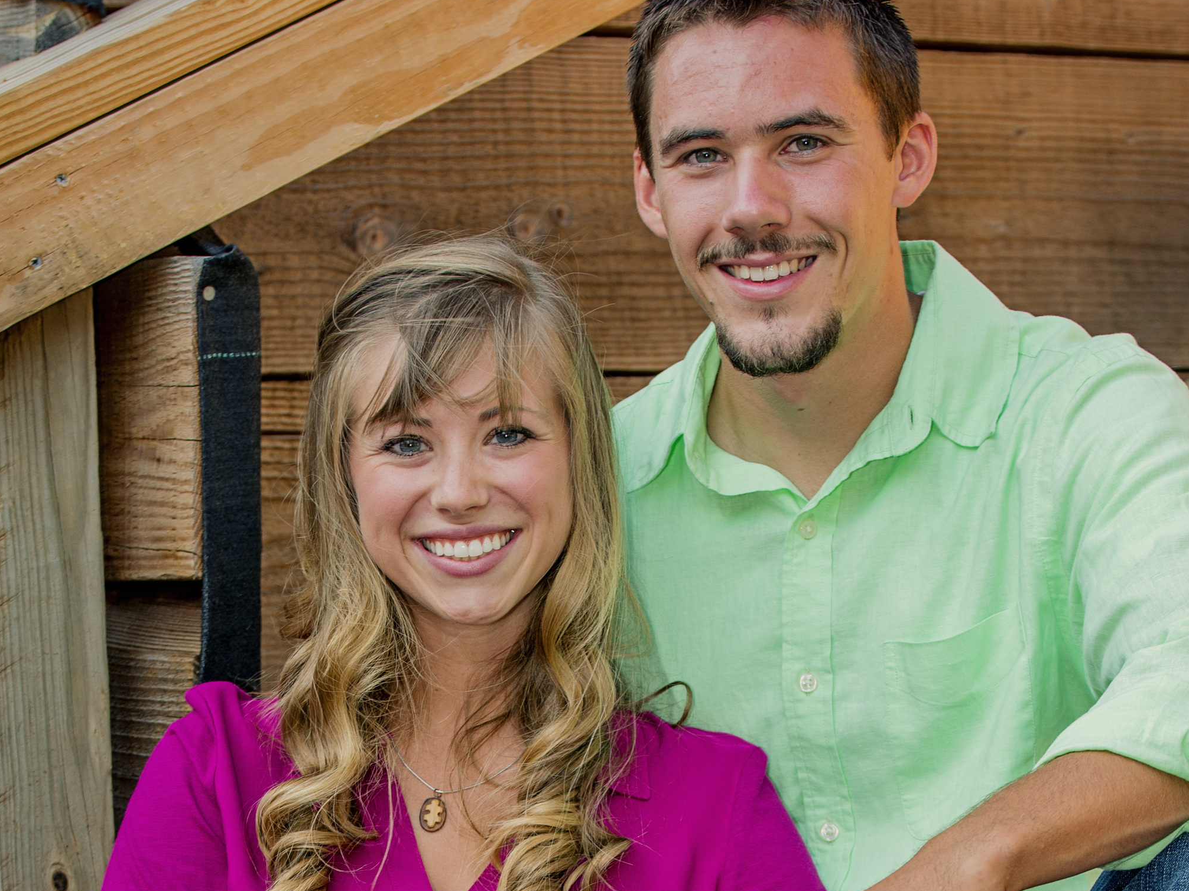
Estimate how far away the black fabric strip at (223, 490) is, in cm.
344.8
